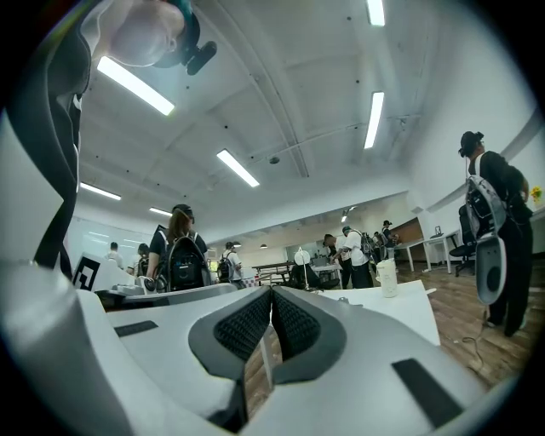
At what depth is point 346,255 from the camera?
271.8 cm

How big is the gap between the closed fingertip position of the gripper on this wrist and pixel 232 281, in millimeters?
2841

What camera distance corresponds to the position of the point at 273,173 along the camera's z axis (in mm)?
3693

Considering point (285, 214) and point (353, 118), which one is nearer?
point (353, 118)

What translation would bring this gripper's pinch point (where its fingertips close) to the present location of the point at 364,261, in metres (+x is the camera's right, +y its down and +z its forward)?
(1.697, 0.686, 1.881)

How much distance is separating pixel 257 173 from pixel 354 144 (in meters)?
2.743

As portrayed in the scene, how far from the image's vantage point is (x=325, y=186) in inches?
134.41

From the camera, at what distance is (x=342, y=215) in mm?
5670

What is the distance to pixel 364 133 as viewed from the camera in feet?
7.309

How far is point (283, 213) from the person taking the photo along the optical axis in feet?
12.245

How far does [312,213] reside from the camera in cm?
340.4

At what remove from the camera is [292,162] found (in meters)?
3.307

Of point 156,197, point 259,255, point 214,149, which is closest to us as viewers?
point 214,149

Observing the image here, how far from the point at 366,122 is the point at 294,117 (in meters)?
1.692

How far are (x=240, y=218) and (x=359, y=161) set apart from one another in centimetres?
406.1

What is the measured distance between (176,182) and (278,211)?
3.299m

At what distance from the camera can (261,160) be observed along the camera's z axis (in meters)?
2.387

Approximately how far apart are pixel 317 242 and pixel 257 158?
4468mm

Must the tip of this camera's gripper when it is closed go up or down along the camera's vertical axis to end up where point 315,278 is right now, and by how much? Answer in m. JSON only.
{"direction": "down", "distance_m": 1.153}

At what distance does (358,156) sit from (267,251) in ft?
16.837

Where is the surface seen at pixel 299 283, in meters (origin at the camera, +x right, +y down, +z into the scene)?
(0.595, 1.378, 2.627)

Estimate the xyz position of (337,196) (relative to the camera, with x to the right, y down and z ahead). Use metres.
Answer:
(1.769, -0.680, 3.218)

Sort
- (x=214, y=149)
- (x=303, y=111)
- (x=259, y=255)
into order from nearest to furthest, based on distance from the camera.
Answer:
(x=303, y=111), (x=214, y=149), (x=259, y=255)

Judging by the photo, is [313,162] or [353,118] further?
[313,162]

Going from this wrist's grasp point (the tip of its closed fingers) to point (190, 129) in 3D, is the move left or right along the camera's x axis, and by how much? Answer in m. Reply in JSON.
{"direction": "left", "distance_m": 1.660}

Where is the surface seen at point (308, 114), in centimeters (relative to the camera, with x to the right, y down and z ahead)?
(69.4, -204.0, 198.0)

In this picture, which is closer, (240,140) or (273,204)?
(240,140)
